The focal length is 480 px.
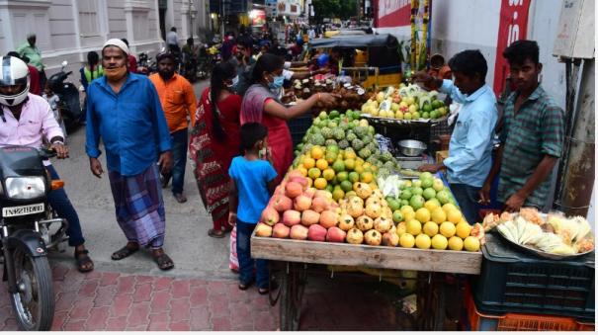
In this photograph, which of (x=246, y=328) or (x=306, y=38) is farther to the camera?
(x=306, y=38)

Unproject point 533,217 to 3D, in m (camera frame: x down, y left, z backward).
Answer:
(0.30, -1.39, -2.83)

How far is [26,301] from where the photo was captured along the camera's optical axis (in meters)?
3.42

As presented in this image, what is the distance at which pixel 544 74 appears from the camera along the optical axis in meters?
4.55

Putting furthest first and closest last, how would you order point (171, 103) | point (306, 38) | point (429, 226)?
point (306, 38), point (171, 103), point (429, 226)

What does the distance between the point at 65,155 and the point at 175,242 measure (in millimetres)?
1689

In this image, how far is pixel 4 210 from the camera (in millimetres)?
3307

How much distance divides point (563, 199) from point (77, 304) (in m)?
3.84

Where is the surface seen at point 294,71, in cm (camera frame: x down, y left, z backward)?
(-186, 10, -922)

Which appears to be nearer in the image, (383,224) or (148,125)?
(383,224)

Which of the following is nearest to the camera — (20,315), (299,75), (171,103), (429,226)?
(429,226)

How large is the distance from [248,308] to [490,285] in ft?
6.25

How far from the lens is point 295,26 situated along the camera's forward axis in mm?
42875

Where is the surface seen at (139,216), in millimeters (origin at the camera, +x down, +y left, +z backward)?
(438, 1409, -4211)

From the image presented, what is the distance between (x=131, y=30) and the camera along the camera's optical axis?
1778 cm

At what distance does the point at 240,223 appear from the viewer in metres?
3.77

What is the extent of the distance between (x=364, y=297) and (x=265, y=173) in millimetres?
1308

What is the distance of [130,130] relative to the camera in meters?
3.91

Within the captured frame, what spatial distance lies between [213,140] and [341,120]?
1342mm

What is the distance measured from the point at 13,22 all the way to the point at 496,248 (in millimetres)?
11954

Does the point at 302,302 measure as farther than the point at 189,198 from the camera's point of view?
No

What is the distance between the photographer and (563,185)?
3.59 meters

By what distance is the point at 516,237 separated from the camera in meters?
2.64
